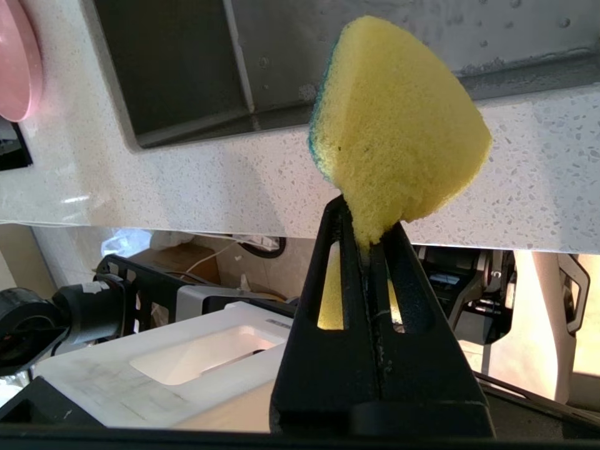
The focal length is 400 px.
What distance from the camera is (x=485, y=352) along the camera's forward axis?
1.045 metres

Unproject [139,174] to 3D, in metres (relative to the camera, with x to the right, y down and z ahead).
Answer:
(-0.199, -0.062, 0.510)

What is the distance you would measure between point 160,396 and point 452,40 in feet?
1.473

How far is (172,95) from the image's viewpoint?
21.87 inches

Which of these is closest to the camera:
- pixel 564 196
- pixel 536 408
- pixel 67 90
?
pixel 564 196

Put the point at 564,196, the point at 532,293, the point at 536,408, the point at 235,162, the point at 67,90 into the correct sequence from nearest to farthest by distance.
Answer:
the point at 564,196 < the point at 536,408 < the point at 235,162 < the point at 67,90 < the point at 532,293

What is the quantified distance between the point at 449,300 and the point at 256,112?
65.2cm

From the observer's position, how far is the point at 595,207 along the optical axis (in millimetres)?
231

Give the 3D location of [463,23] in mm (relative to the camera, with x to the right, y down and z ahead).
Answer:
(178, -219, 429)

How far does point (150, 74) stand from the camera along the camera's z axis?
1.744ft

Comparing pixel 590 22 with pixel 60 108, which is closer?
pixel 590 22

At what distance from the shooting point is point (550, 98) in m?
0.230

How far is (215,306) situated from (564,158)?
1.392ft

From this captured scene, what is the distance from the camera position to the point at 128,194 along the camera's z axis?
1.762 ft

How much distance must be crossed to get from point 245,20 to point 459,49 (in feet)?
1.037

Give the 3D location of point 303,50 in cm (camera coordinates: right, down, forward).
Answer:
(0.5, -24.0, 55.7)

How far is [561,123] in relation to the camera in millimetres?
230

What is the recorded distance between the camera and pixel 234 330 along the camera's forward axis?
1.414 feet

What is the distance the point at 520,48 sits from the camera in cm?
40.5

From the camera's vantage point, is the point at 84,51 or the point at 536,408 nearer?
the point at 536,408

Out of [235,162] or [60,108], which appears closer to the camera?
[235,162]

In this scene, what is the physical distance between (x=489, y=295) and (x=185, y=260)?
1.308m

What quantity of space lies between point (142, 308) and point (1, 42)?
16.70 inches
